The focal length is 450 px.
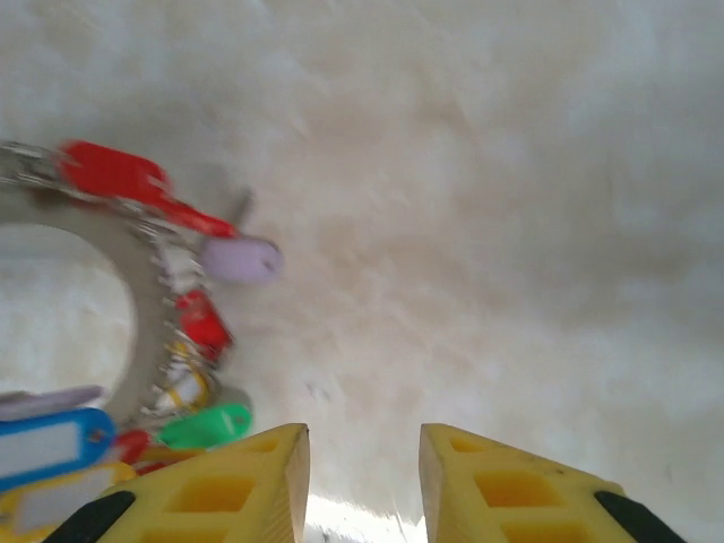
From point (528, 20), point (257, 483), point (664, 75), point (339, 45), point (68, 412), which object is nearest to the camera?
point (257, 483)

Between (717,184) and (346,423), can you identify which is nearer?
(717,184)

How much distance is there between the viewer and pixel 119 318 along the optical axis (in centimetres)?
29.7

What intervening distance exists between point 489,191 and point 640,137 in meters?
0.064

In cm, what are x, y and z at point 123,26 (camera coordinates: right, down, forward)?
(-18.1, -19.0, 33.4)

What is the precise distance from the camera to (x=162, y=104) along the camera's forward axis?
1.002 ft

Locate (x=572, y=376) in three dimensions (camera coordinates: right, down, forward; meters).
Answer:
(0.087, 0.041, 0.183)

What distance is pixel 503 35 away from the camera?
0.695 feet

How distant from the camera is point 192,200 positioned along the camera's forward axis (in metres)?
0.283

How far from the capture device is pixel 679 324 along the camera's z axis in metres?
0.170

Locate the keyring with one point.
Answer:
(130, 266)

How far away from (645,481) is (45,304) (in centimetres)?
38.7

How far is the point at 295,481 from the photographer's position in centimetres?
8.0

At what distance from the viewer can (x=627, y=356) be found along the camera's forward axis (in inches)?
6.91

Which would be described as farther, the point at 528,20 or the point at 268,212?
the point at 268,212

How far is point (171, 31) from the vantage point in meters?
0.311

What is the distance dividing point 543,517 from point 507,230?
15.8cm

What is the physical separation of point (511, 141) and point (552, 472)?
0.169 metres
